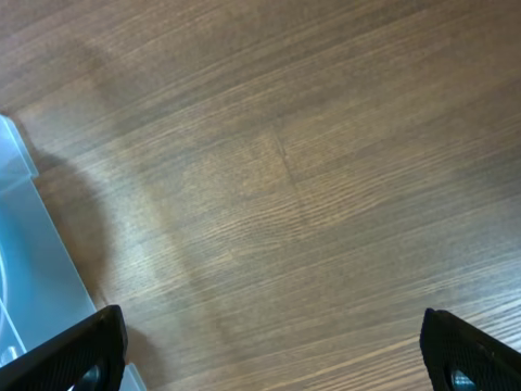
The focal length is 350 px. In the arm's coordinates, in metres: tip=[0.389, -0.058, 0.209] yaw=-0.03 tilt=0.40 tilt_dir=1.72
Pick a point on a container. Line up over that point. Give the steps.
Container: pixel (14, 298)
Where the gripper would land: (302, 225)
Gap right in the image ≈ -0.219 m
Gap up in the image ≈ -0.052 m
Image right, in the arm's axes = (cos(yaw), sin(yaw)) = (cos(-0.03), sin(-0.03)) = (1.000, -0.030)
Image up, in the arm's axes = (-sin(yaw), cos(yaw)) = (0.030, 1.000)
Move = gap right · image right + gap up · image up = -0.219 · (1.000, -0.030) + (-0.052) · (0.030, 1.000) = (-0.221, -0.045) m
New position = tip + move = (0.389, -0.058) + (-0.221, -0.045) = (0.168, -0.103) m
Length of the move = √((-0.221)² + (-0.045)²) = 0.226 m
Already lined up (within 0.02 m)? 0.226 ≥ 0.02, so no
